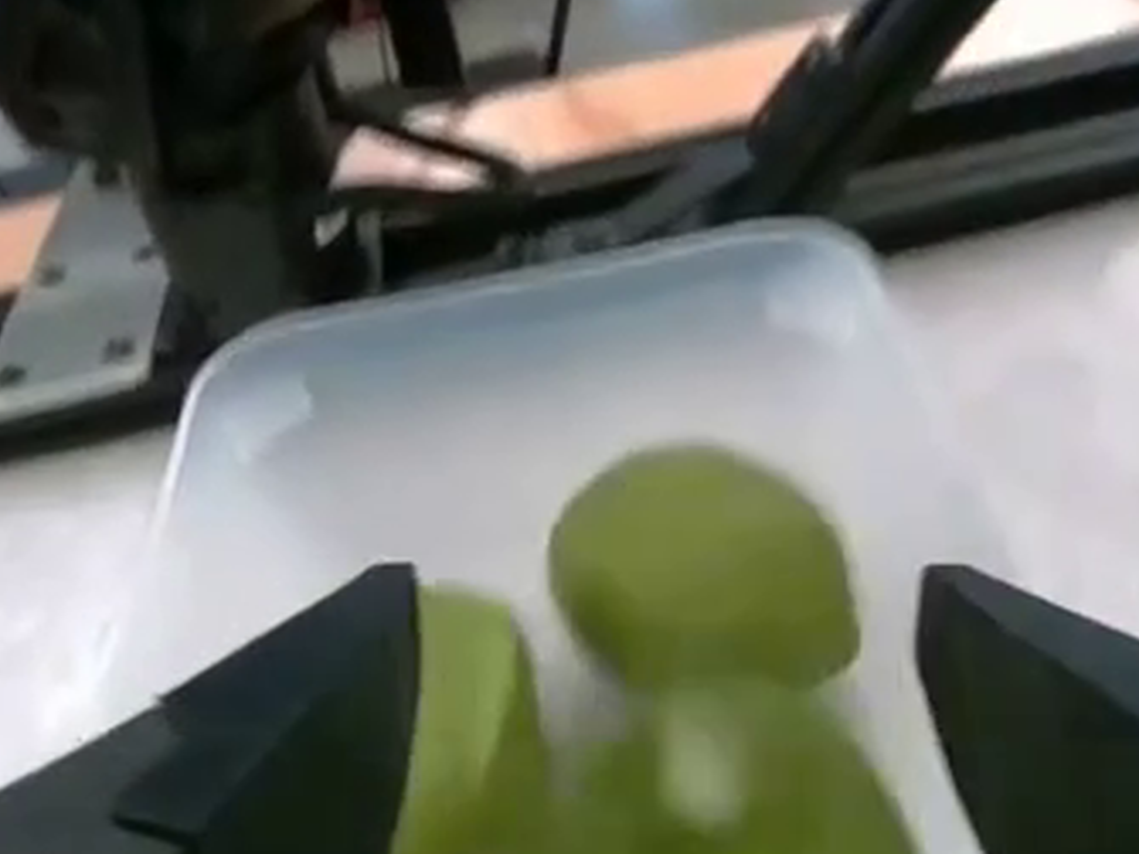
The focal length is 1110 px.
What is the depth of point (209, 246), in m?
0.287
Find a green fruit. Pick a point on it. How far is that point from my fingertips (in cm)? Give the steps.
Where the fingertips would meet: at (682, 633), depth: about 11.0 cm
Green fruit: at (695, 549), depth: about 18.7 cm
Ahead = object depth - fingertip depth = 18.7 - 11.0 = 7.7 cm
Right of the fingertips: about 0.9 cm
Down from the fingertips: about -0.1 cm
Total distance = sqrt(ahead^2 + right^2 + down^2) = sqrt(7.7^2 + 0.9^2 + (-0.1)^2) = 7.8 cm
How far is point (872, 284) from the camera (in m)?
0.209
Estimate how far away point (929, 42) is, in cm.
30.0
